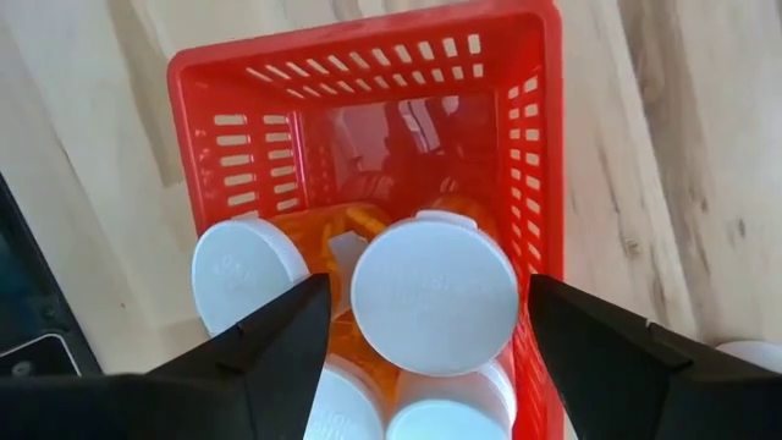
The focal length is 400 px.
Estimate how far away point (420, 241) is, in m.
0.10
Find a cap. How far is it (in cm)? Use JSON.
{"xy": [248, 260], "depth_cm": 10.9}
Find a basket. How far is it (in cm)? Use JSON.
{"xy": [392, 110], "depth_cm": 16.2}
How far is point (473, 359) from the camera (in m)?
0.10
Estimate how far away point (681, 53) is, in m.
0.14
